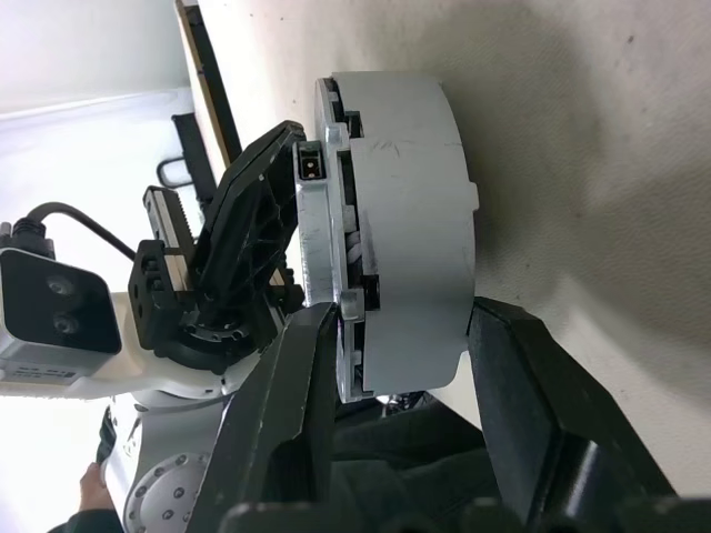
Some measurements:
Measured point to point, the motor housing located at (412,223) and the lid located at (314,250) are 25 millimetres apart.
The direct distance between the spot at (692,375) and the spot at (220,224) works out to 129 millimetres.
Along the camera's viewing axis, the lid located at (314,250) is 102 millimetres out.
